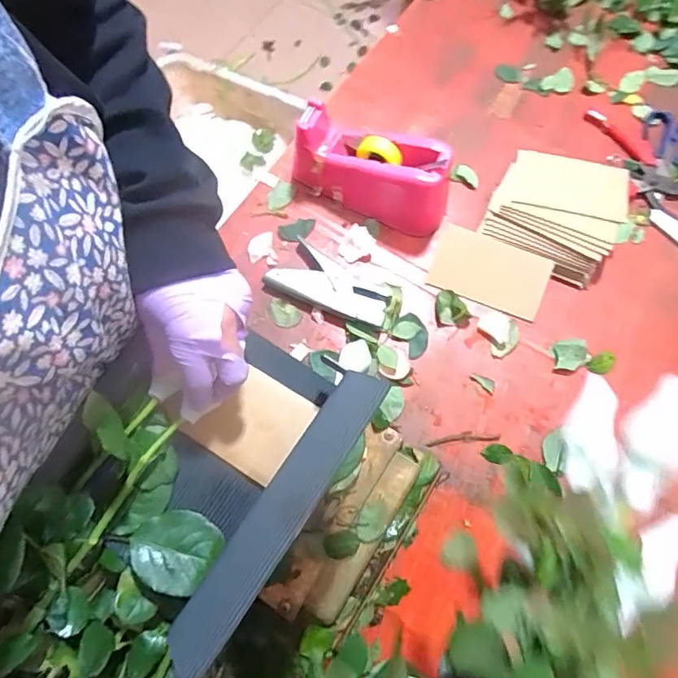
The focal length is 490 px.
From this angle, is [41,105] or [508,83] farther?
[508,83]

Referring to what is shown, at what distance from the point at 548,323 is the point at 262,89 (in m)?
0.966

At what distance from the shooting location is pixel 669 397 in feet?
1.024

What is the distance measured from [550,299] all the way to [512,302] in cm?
5.0

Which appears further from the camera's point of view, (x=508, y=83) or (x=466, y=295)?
(x=508, y=83)

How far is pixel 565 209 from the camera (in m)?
0.567

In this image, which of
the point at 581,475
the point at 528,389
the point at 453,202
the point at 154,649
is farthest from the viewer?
the point at 453,202

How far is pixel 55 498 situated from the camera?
0.379 m

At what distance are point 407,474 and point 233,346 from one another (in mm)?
257

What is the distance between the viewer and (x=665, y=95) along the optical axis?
65.5 cm

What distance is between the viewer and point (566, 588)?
32.0cm

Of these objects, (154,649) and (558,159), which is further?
(558,159)

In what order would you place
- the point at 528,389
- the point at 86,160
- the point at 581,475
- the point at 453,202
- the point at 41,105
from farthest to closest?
the point at 453,202
the point at 528,389
the point at 581,475
the point at 86,160
the point at 41,105

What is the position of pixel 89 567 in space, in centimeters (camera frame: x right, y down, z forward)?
(-19.5, 17.8, 40.3)

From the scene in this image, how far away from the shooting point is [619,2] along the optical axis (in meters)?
0.744

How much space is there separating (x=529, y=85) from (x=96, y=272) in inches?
26.65

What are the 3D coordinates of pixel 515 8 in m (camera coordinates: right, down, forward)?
(0.281, -0.525, 0.729)

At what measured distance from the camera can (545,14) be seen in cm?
71.4

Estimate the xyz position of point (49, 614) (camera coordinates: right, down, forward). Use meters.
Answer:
(-0.211, 0.202, 0.382)

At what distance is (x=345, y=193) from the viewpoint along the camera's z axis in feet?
2.145

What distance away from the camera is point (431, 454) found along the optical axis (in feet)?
1.774

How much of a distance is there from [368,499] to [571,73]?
0.655m

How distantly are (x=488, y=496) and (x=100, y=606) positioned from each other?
37.2 cm
